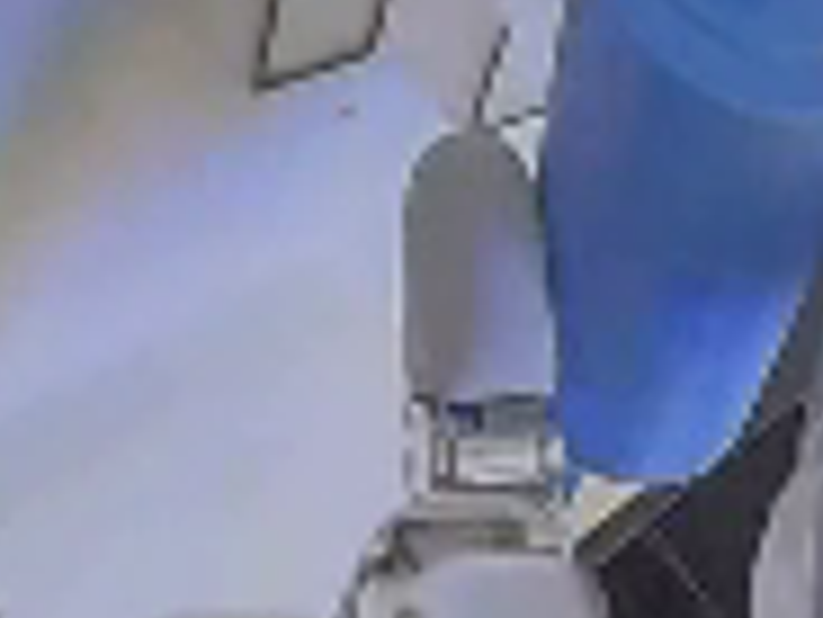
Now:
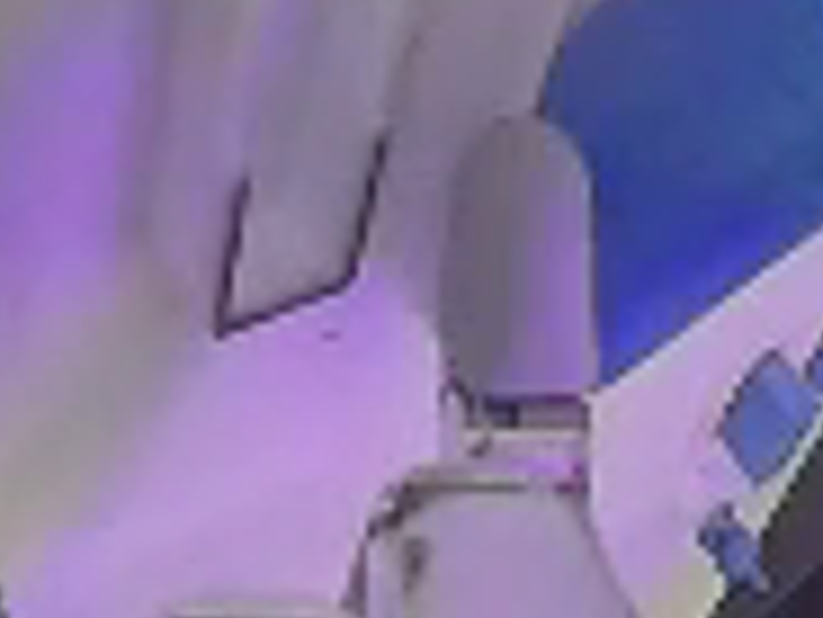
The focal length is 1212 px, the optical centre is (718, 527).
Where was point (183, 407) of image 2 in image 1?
[221, 161]
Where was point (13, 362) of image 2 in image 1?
[67, 113]
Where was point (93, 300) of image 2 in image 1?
[149, 53]
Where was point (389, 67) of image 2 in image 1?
out of view
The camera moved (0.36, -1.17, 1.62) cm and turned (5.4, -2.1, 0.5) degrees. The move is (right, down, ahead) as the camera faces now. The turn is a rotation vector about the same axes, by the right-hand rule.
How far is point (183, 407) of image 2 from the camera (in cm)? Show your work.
Match in image 1: (221, 161)
Lens distortion: too large to triangulate
Estimated depth ≈ 14.5 cm
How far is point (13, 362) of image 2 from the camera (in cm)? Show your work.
Match in image 1: (67, 113)
Lens distortion: too large to triangulate
Estimated depth ≈ 11.5 cm
